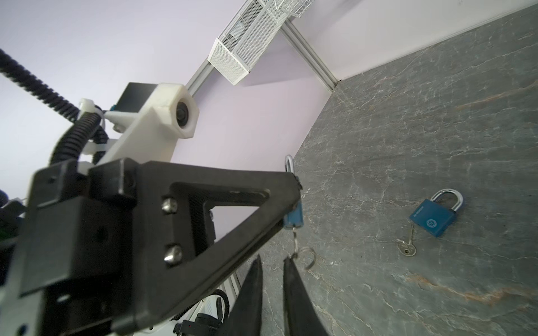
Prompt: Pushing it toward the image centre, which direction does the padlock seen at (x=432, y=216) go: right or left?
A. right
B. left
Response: B

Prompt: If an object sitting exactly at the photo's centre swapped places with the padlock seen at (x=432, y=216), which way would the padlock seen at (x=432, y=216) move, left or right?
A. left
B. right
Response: A

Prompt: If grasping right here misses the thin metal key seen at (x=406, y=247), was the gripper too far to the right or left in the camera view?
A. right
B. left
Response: B

